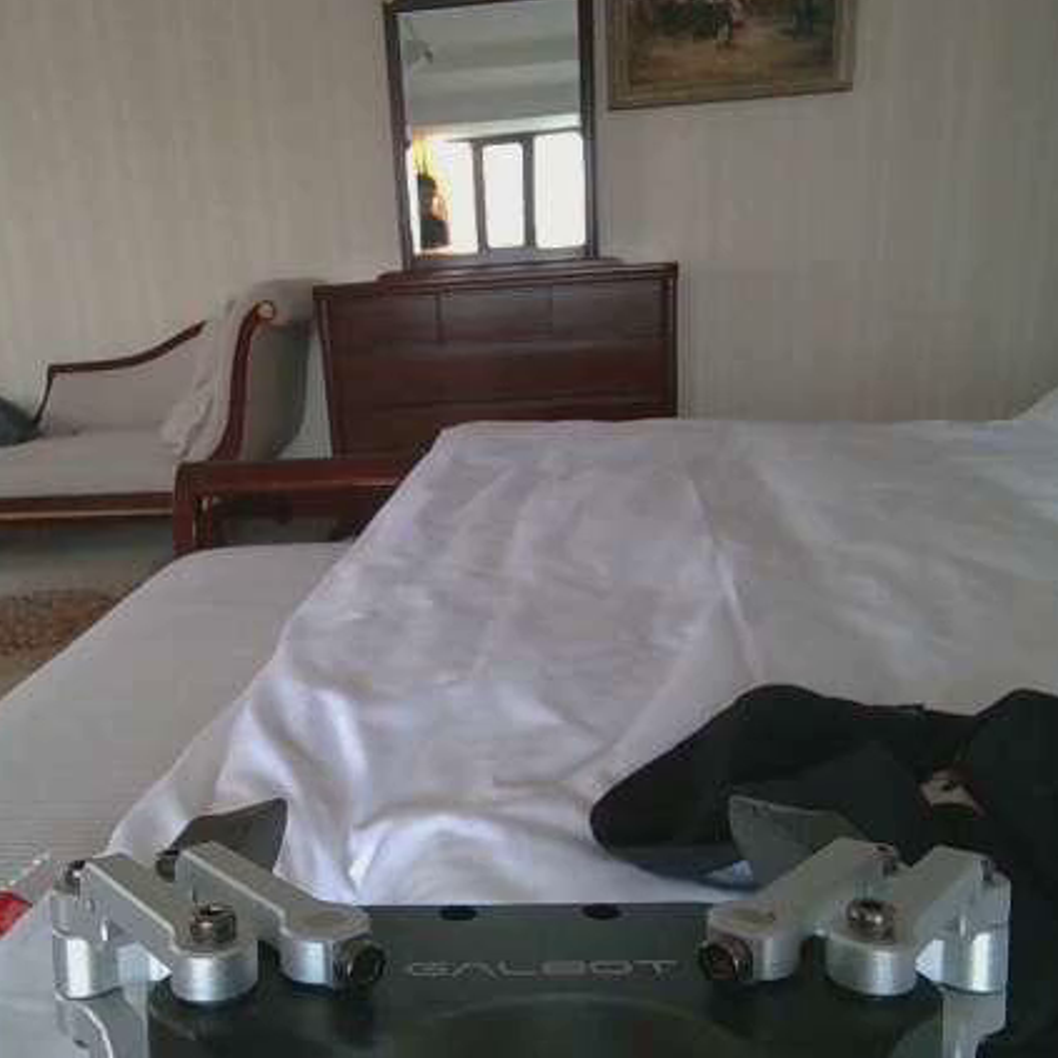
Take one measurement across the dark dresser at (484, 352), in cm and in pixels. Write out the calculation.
Real span: about 112.1 cm
Opposite edges: (326, 373), (673, 329)
Span in the image = sqrt((673 - 326)^2 + (373 - 329)^2) = 350 px
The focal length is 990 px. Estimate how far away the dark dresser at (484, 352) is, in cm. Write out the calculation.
Depth = focal length * real span / span in the image = 990 * 112.1 / 350 = 317.1 cm
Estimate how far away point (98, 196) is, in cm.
356.3
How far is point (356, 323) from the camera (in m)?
3.178
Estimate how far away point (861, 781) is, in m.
0.513
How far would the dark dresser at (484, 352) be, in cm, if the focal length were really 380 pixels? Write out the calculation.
Depth = focal length * real span / span in the image = 380 * 112.1 / 350 = 121.7 cm
